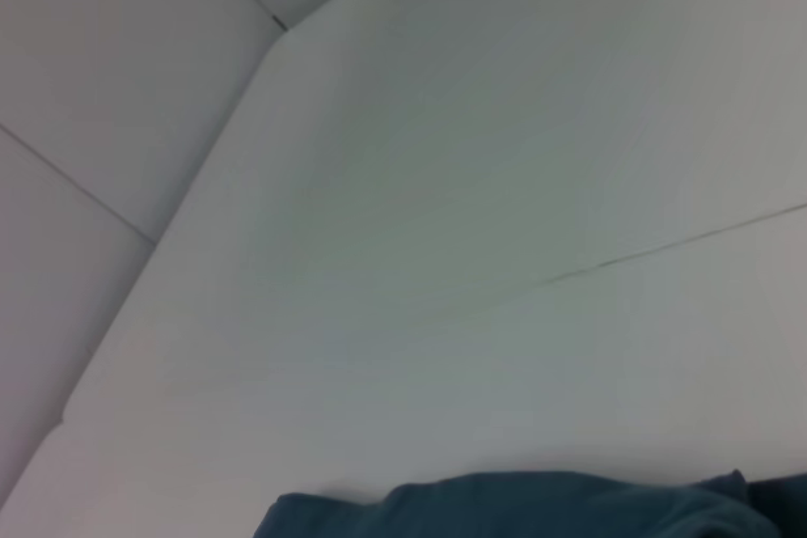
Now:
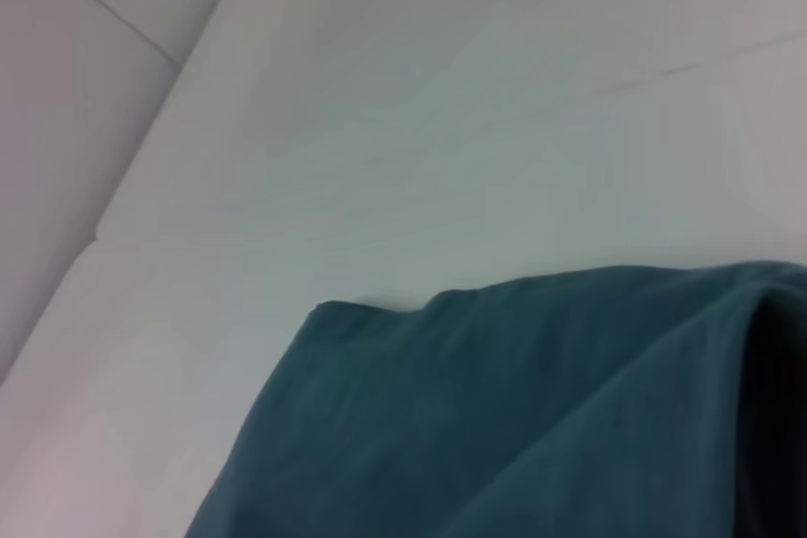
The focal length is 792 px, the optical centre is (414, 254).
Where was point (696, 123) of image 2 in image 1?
[631, 318]
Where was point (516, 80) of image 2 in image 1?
[467, 268]
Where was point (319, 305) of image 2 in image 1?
[279, 498]
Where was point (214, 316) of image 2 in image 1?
[175, 509]
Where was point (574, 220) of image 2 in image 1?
[524, 413]
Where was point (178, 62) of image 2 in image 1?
[154, 238]
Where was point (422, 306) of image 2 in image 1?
[382, 498]
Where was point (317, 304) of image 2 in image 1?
[278, 496]
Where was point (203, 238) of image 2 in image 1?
[169, 423]
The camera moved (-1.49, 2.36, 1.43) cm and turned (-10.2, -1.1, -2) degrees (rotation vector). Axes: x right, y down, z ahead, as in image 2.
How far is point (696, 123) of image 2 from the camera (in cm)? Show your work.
In image 1: (631, 318)
Lens distortion: small
Without the rotation = (631, 318) rotated by (10.2, 1.1, 2) degrees = (648, 184)
Disparity in y = 184 − 123 = 61 px
Pixels from centre = 184 − 254 = -70 px
Depth = (focal length × move down − pixels from centre × move ahead) / disparity = (792 × 2.36 − (-70) × 1.43) / 61 = (1869.12 − (-100.1)) / 61 = 1969.22 / 61 = 32.3 cm
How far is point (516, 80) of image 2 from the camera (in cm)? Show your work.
In image 1: (467, 268)
Lens distortion: small
Without the rotation = (467, 268) rotated by (10.2, 1.1, 2) degrees = (485, 128)
Disparity in y = 128 − 80 = 48 px
Pixels from centre = 128 − 254 = -126 px
Depth = (focal length × move down − pixels from centre × move ahead) / disparity = (792 × 2.36 − (-126) × 1.43) / 48 = (1869.12 − (-180.18)) / 48 = 2049.3 / 48 = 42.7 cm
